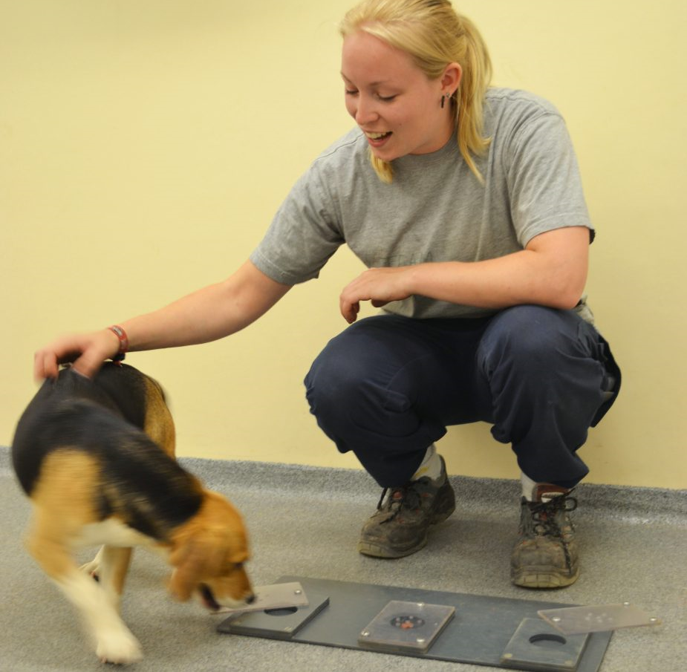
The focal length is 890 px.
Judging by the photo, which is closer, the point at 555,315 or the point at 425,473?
the point at 555,315

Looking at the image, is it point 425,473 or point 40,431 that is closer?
point 40,431

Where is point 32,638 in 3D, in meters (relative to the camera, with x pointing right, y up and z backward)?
(-0.59, -0.57, -1.69)

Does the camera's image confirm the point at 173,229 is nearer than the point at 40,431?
No

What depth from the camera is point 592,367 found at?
1730mm

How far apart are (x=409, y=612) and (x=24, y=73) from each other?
206 cm

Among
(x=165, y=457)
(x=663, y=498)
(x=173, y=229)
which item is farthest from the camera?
(x=173, y=229)

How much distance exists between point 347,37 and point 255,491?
1417mm

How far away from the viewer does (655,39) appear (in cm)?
208

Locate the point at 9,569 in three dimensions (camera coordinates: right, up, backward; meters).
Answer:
(-0.77, -0.54, -2.06)

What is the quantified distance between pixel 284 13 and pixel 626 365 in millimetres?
1296

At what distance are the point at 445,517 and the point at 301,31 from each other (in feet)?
4.37

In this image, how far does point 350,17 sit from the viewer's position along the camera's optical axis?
1.71 metres

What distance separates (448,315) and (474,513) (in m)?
0.64

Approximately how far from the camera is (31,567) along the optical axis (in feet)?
6.77

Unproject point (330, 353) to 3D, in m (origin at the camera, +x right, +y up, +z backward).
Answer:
(-0.03, -0.04, -1.90)

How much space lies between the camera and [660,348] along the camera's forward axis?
2182 millimetres

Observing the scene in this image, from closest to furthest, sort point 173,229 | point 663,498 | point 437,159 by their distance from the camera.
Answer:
point 437,159 < point 663,498 < point 173,229

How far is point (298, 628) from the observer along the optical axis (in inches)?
63.8

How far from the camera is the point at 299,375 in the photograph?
8.46 feet

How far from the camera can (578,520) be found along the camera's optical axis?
2.22m

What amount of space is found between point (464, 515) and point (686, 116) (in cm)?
111

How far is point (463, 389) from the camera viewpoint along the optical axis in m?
1.94
